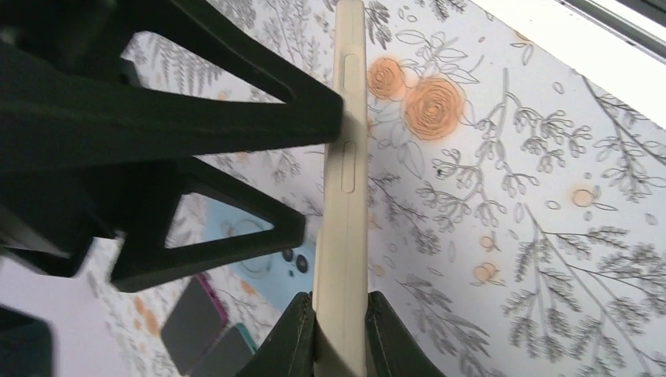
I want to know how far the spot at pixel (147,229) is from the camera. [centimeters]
13.4 centimeters
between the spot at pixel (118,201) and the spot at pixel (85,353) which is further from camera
The spot at pixel (85,353)
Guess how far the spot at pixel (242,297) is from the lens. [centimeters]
35.7 centimeters
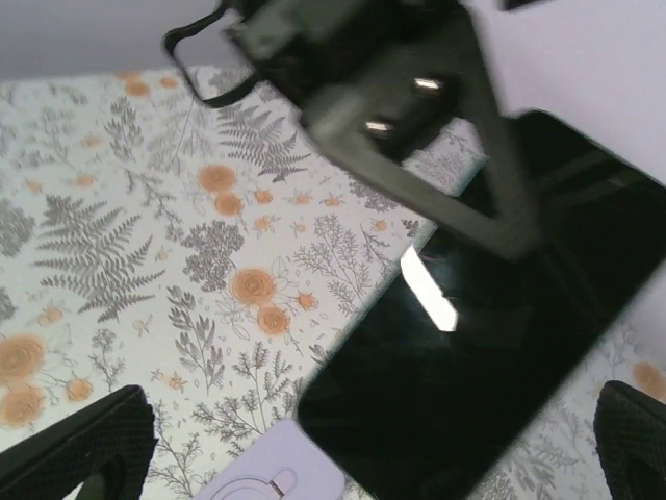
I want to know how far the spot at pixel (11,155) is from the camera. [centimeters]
48.7 centimeters
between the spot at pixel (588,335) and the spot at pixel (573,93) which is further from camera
The spot at pixel (573,93)
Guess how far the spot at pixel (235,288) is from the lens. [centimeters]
44.0 centimeters
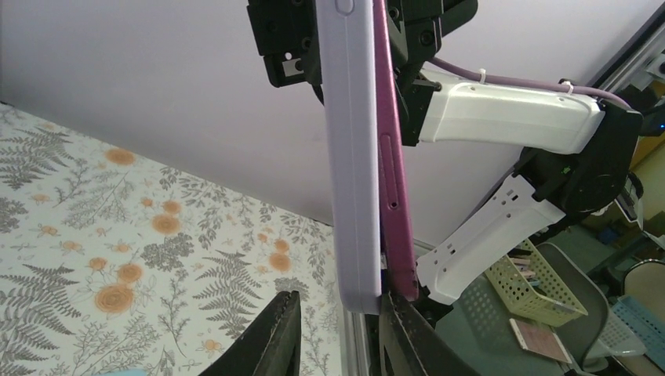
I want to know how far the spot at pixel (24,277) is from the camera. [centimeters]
38.4 centimeters
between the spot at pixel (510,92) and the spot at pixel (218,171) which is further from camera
The spot at pixel (218,171)
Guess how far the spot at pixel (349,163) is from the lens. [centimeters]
8.0 centimeters
